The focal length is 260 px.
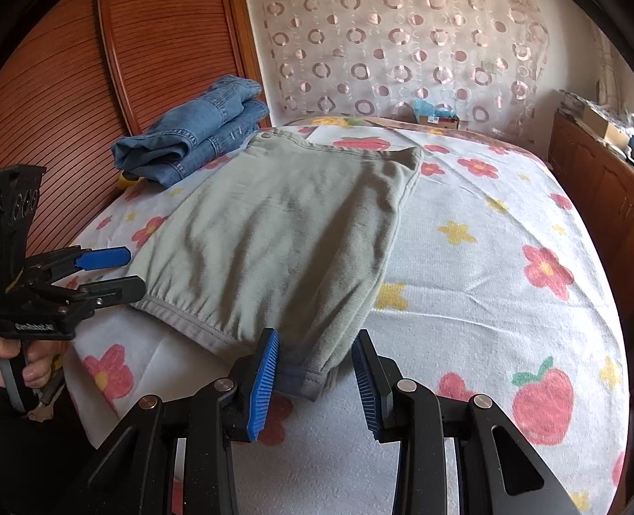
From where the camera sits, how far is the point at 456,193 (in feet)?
0.74

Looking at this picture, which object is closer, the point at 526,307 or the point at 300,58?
the point at 526,307

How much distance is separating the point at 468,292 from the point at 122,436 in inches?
7.09

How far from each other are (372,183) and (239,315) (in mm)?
160

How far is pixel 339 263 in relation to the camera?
15.9 cm

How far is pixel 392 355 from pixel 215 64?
134.0 cm

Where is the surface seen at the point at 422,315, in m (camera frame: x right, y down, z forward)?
(0.059, 0.032, 0.138)

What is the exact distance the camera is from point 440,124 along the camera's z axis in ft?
4.97

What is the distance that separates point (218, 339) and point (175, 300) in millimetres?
50

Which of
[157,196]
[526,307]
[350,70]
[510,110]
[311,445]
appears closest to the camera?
[311,445]

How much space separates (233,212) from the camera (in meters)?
0.23

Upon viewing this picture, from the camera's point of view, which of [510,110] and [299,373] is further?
[510,110]

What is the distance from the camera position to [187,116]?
0.30m

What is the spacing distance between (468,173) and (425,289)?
7.24 inches

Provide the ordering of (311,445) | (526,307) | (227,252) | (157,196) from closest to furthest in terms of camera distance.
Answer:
(311,445), (526,307), (227,252), (157,196)

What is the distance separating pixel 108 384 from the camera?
12.3 centimetres

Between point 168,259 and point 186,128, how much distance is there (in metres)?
0.21

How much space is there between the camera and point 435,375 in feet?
0.36

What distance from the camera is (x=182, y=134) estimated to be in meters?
0.29

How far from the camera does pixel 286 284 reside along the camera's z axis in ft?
0.54

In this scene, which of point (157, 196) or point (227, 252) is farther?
point (157, 196)

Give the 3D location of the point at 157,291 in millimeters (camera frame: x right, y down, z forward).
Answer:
(-115, 23, 167)

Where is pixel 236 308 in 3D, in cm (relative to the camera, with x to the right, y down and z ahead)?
(-4.8, 3.0, 15.1)
